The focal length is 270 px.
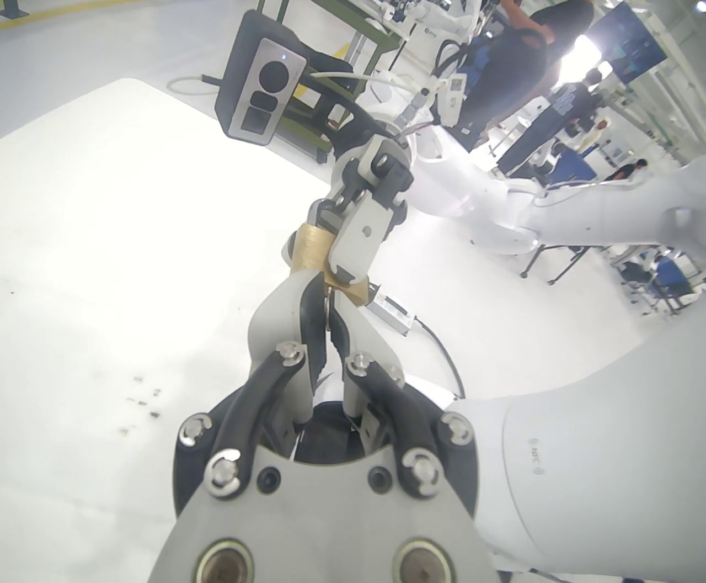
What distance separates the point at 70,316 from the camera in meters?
0.298

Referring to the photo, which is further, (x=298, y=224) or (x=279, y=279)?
(x=298, y=224)

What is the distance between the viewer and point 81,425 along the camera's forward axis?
257 millimetres

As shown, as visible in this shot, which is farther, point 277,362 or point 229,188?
point 229,188

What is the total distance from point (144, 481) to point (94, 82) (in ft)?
6.644

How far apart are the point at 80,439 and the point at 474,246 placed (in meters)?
2.565

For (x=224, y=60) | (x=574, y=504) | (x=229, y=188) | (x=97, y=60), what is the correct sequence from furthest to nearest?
(x=224, y=60) → (x=97, y=60) → (x=229, y=188) → (x=574, y=504)

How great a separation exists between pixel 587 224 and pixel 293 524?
0.512m

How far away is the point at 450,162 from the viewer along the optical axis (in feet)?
1.000

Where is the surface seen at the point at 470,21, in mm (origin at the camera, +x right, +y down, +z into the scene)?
(894, -1784, 1573)

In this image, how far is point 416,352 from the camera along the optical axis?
1.337 meters

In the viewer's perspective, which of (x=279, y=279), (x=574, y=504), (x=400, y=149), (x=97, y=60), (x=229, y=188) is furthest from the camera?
(x=97, y=60)

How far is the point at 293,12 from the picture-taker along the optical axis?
318.9 centimetres

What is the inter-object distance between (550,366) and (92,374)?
2484 millimetres

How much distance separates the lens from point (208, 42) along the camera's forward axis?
2.031m

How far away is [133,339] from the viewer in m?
0.319

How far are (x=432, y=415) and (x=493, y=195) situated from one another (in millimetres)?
425

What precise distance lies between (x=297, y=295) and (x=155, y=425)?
0.978 ft

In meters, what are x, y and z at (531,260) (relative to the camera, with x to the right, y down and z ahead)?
(1.809, -0.306, 2.348)

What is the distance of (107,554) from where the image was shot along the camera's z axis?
0.217m

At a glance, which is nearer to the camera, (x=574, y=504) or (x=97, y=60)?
(x=574, y=504)

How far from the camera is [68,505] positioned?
22.1 centimetres

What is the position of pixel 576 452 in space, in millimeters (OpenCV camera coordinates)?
(248, 161, 249)
